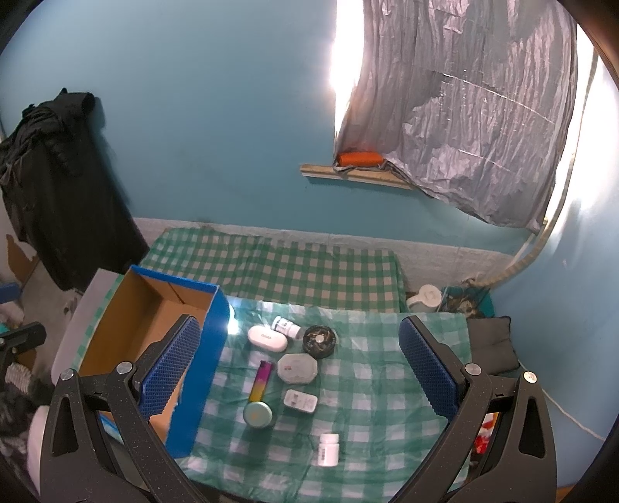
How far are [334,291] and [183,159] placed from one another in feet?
2.60

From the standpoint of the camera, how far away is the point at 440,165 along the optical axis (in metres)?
0.65

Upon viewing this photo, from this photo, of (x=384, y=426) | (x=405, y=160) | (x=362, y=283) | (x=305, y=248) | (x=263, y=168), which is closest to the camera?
(x=384, y=426)

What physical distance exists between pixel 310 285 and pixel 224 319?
0.53 m

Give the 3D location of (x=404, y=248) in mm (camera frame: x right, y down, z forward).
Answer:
(463, -8, 982)

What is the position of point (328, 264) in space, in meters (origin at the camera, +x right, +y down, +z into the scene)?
(0.115, 0.060, 0.968)

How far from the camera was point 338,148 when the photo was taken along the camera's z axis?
71.9cm

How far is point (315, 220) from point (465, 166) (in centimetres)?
61.3

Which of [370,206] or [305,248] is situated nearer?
[370,206]

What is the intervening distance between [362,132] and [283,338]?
67.1cm

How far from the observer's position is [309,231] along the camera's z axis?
1013mm

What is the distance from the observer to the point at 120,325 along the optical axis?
1.224ft

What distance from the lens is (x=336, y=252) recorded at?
3.288 feet

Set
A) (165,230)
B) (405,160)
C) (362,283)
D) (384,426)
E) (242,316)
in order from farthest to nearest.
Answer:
(165,230) → (362,283) → (405,160) → (242,316) → (384,426)

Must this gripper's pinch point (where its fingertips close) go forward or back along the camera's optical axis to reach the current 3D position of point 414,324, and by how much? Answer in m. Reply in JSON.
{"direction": "back", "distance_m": 0.034}

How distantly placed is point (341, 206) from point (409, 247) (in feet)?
1.20

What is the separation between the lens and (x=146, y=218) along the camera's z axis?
112.3 centimetres

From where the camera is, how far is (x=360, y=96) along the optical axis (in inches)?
23.72

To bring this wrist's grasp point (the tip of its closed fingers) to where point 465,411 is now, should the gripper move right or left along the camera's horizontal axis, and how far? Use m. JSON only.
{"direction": "right", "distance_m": 0.047}

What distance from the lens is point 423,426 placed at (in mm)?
290

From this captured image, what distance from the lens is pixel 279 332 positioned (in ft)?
1.36

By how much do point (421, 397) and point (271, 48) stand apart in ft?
2.99

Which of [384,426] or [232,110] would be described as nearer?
[384,426]

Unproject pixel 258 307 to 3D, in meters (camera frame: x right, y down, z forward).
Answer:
(-0.086, 0.117, 0.475)

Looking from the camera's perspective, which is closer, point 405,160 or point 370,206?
point 405,160

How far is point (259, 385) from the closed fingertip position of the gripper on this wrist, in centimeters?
31.0

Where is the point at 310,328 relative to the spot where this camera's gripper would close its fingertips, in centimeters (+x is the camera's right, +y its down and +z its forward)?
(1.7, 10.5, 28.7)
